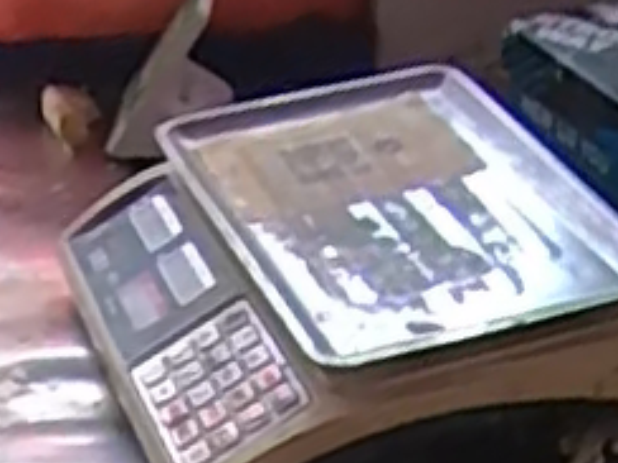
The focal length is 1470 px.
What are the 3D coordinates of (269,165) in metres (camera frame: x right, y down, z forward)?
(-0.028, -0.047, 1.062)

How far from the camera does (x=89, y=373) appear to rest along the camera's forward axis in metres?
1.045

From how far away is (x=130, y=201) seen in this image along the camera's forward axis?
110.1 cm

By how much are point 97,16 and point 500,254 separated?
0.615 metres

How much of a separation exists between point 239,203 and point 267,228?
45 millimetres

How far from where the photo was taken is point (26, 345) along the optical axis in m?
1.069

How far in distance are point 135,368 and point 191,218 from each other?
0.408 ft

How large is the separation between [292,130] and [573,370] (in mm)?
318

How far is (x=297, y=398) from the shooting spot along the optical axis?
0.868 metres

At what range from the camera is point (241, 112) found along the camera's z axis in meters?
1.106

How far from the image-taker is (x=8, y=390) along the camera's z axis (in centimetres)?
102.4

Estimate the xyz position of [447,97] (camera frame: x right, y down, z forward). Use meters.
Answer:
(0.107, -0.104, 1.130)

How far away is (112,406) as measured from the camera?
3.220 ft

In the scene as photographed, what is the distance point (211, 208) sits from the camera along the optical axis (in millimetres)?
1031

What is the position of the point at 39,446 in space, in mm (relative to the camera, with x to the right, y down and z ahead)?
(-172, 138, 961)

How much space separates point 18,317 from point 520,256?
37.8 cm

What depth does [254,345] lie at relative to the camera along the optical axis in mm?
918

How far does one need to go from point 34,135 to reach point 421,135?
42.6 centimetres
